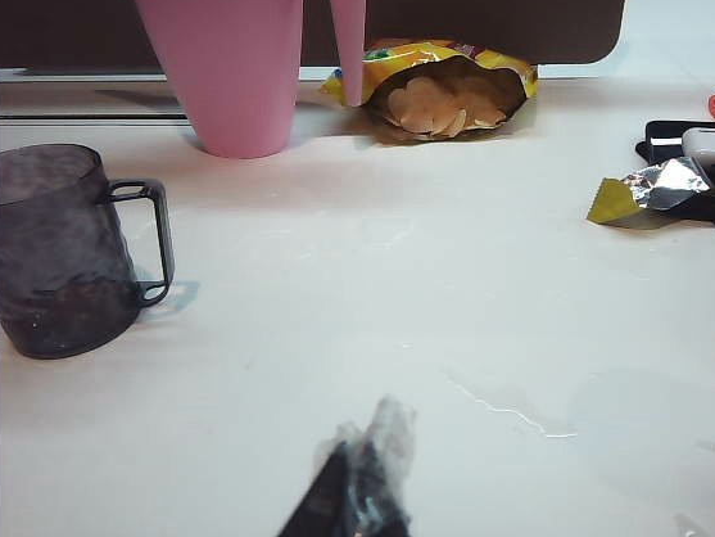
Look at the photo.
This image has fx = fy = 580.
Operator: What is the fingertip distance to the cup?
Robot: 0.263 metres
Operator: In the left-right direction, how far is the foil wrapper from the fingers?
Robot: right by 0.166 metres
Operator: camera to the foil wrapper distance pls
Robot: 0.415 metres
